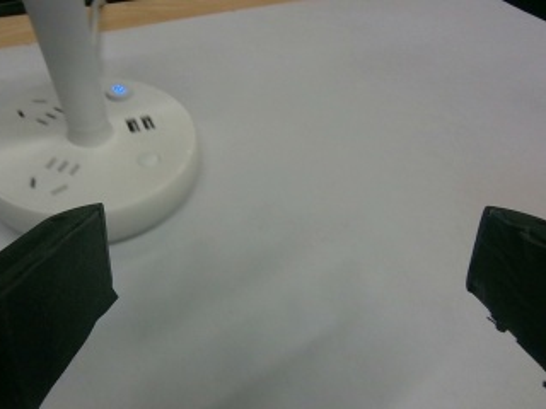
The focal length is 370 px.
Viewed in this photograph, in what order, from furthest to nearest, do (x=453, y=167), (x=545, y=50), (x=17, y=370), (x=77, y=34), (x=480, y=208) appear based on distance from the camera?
(x=545, y=50), (x=453, y=167), (x=480, y=208), (x=77, y=34), (x=17, y=370)

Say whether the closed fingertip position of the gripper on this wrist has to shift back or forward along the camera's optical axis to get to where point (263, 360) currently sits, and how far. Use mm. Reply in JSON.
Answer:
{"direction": "forward", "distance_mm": 53}

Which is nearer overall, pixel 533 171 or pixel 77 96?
pixel 77 96

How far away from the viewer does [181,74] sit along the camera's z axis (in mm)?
301

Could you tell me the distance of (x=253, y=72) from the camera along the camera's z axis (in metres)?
0.32

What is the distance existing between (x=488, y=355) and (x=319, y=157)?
5.93 inches

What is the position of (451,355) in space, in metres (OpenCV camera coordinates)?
(0.087, 0.074, 0.185)

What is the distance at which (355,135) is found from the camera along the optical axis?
0.937 feet

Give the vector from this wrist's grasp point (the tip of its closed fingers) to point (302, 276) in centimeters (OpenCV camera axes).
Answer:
(1.2, 3.1, 8.4)

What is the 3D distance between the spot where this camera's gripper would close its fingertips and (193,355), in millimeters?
86

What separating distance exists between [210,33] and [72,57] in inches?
8.66

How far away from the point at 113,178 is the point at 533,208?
0.903 feet

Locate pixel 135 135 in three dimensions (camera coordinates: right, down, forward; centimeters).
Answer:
(-7.7, -3.9, 20.3)

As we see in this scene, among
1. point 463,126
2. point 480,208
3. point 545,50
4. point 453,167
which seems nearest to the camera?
point 480,208

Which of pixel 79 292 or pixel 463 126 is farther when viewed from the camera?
pixel 463 126

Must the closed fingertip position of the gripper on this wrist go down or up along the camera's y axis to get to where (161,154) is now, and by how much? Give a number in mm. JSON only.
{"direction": "up", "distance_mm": 35}

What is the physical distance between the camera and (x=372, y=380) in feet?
0.56

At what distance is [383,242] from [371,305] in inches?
1.72

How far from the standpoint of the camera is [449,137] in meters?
0.30

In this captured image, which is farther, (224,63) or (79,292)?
(224,63)

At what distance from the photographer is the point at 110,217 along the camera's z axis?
175 mm

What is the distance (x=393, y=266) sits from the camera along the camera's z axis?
0.21m

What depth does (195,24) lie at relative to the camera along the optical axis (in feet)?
1.18

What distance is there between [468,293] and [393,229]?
0.05 meters

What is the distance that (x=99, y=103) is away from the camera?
0.18 metres

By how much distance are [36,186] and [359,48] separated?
1.071 ft

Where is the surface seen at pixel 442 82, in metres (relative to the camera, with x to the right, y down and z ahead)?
(0.162, -0.117, 0.361)
